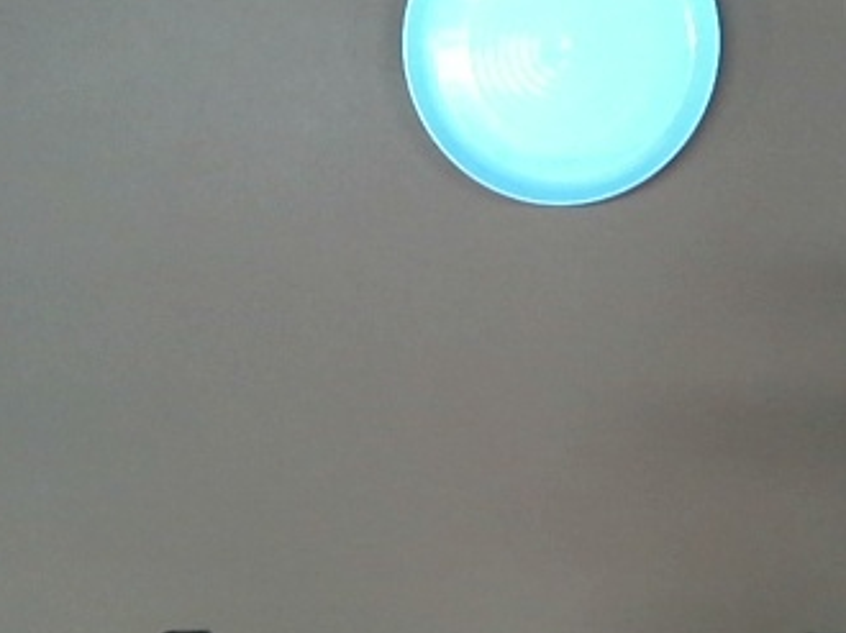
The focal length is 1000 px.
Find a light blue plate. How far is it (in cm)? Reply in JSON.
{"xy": [565, 24], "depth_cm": 58.8}
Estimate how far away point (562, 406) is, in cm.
63.5
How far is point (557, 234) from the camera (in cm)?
61.6
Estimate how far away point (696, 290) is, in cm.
61.7
